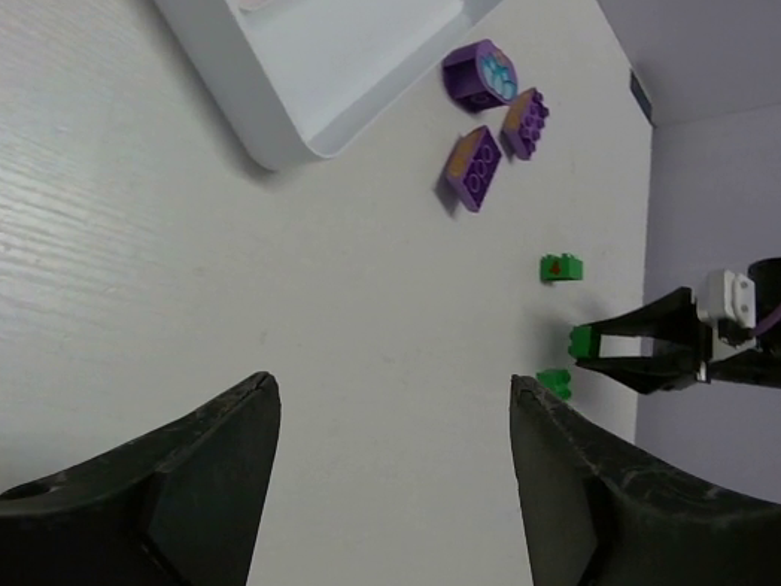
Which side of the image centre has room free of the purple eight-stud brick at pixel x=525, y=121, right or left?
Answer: left
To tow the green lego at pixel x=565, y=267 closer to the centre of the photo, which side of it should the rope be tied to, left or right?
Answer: left
